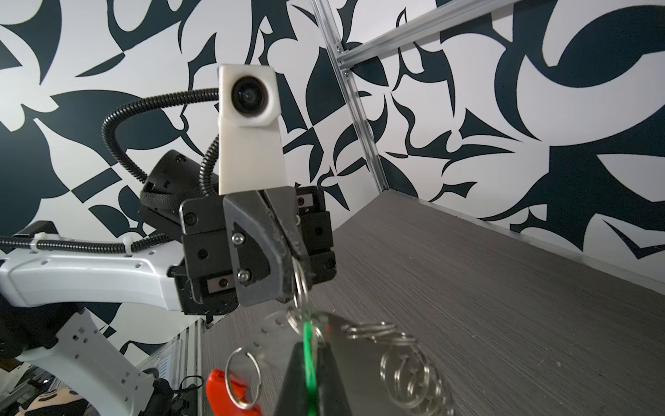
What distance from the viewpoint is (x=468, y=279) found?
0.506 metres

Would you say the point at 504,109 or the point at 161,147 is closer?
the point at 504,109

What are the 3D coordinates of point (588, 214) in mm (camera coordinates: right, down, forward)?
(418, 11, 443)

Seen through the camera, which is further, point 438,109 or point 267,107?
point 438,109

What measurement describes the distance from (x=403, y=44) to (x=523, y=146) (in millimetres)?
290

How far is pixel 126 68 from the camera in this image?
0.526m

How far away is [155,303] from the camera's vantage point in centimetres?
26.1

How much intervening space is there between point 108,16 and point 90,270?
539 mm

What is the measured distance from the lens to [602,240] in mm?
445

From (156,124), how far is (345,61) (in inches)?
20.07

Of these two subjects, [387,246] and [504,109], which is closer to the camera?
[504,109]

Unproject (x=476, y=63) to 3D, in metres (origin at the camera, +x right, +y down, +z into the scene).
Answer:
(0.250, -0.235, 0.461)

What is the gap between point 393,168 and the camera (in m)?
0.842

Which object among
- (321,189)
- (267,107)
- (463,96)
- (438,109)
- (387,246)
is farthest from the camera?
(387,246)

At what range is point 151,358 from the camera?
2.286ft

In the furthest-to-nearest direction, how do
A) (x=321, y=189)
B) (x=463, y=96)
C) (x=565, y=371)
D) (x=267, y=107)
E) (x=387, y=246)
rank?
(x=387, y=246)
(x=463, y=96)
(x=565, y=371)
(x=321, y=189)
(x=267, y=107)

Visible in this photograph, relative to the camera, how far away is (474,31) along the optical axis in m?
0.436

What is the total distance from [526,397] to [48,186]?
93.6cm

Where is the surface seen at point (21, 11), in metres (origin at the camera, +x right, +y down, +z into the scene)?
(-0.582, -0.346, 0.434)

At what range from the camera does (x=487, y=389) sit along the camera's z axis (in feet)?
1.200

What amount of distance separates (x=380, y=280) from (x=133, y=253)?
47.6cm

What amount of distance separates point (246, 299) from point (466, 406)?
382 millimetres

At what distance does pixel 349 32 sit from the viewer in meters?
0.665
